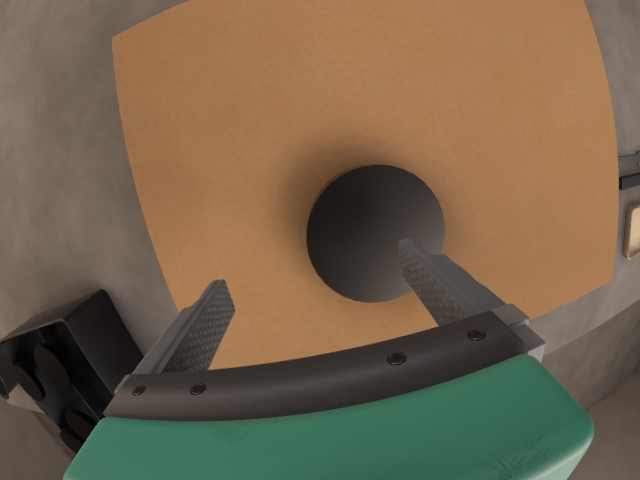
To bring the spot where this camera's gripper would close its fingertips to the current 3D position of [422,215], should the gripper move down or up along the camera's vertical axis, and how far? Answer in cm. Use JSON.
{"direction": "up", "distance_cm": 4.2}

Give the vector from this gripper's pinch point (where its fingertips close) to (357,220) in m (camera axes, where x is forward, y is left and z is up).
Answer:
(0.023, -0.030, 0.037)

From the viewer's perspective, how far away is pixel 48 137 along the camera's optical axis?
1.251 feet

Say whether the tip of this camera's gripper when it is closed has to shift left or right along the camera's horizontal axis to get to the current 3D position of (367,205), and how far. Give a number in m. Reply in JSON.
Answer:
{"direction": "right", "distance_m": 0.037}

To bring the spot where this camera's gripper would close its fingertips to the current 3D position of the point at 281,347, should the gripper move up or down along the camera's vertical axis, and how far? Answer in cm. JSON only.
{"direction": "down", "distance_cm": 7.7}

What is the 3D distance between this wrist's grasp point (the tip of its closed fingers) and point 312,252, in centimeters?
3.2

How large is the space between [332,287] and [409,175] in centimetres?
9.9

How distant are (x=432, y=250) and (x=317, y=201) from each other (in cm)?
9.4

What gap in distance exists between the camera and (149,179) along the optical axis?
0.729 ft

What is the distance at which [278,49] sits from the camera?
19.8cm

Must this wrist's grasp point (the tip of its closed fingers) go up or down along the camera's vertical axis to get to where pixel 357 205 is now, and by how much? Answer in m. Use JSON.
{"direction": "up", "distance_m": 0.048}

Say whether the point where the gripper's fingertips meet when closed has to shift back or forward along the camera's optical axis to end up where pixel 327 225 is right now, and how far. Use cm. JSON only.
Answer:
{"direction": "forward", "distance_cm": 2.3}

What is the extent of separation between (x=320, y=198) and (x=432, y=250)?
0.304ft

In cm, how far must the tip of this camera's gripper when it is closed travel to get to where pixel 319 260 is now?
3.2

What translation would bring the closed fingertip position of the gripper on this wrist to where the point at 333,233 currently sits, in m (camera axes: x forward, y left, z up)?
(0.025, -0.014, 0.028)

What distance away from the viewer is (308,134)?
0.712 ft

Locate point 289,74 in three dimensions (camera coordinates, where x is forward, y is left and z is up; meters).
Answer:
(0.204, 0.023, 0.127)

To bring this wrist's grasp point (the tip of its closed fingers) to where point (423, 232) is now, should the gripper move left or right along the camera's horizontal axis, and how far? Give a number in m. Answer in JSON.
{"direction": "right", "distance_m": 0.080}

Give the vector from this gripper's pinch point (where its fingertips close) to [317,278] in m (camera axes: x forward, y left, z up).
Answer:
(0.064, -0.002, -0.008)

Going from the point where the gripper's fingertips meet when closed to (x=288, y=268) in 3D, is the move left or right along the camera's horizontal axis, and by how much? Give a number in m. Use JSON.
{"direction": "left", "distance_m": 0.022}
